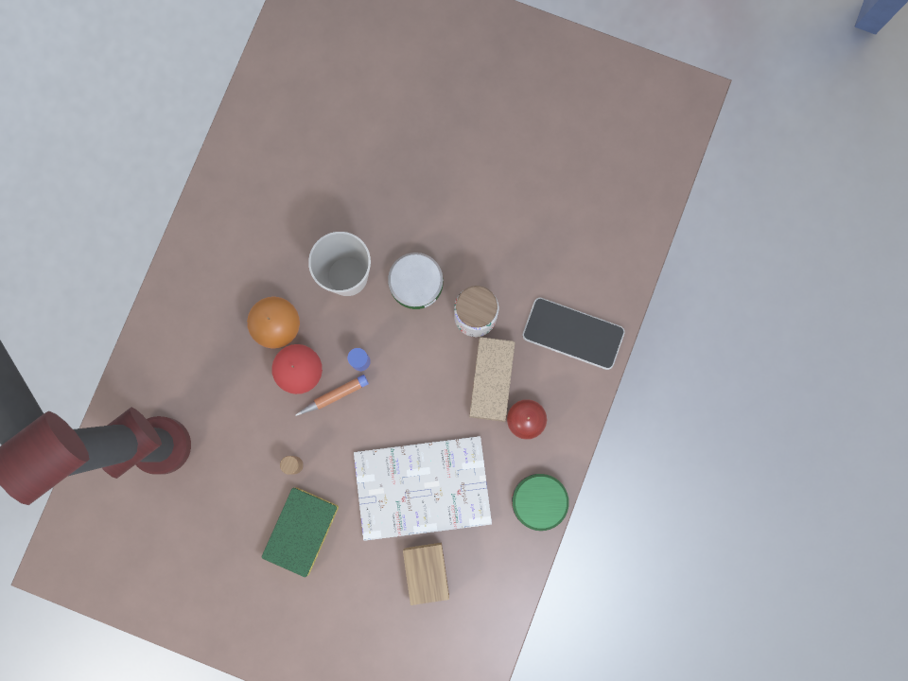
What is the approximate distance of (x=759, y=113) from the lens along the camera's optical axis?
236.9 cm

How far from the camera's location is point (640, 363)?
7.526ft

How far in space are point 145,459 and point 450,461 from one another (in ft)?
1.468

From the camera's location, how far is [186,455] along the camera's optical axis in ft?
5.033

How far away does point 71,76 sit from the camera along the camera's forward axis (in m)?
2.382

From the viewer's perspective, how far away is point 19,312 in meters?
2.310

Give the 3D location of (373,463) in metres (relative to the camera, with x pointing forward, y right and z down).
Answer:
(1.537, -0.124, 0.189)

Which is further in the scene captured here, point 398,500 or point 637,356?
point 637,356

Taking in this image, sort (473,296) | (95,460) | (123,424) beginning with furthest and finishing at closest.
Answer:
(473,296)
(123,424)
(95,460)

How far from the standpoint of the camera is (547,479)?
151.2 centimetres

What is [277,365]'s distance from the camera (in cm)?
150.6

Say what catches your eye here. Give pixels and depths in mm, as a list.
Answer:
- phone (573,333): 1567 mm
- block (426,573): 1482 mm

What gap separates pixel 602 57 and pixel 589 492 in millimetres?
1018

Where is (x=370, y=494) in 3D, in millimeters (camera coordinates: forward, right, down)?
(1531, -128, 234)

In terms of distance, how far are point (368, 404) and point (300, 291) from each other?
20.8 centimetres

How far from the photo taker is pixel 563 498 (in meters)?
1.508

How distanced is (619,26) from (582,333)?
112.7cm

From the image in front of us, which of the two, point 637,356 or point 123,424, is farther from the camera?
point 637,356
